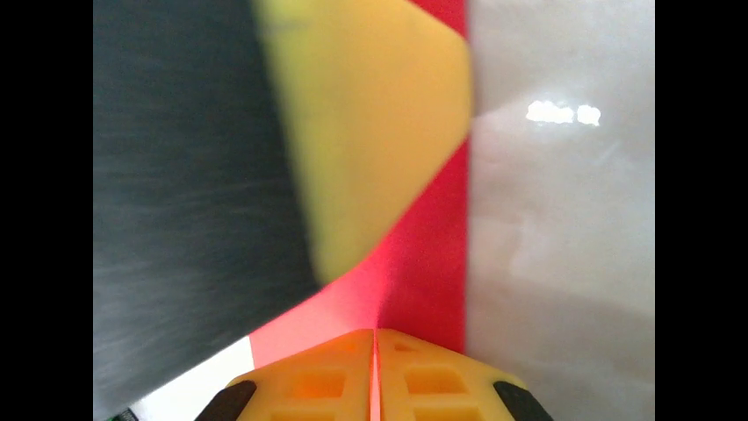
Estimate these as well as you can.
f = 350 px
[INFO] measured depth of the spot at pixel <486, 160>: 62 mm
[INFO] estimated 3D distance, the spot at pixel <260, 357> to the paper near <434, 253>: 100 mm
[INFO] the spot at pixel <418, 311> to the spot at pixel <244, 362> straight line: 102 mm
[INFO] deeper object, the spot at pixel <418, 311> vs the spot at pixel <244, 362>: the spot at pixel <244, 362>
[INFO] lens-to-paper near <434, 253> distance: 76 mm
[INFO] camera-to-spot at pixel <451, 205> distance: 69 mm
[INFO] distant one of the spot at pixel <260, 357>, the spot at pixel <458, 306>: the spot at pixel <260, 357>
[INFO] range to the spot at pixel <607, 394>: 60 mm
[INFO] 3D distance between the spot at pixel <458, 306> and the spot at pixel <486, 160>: 33 mm
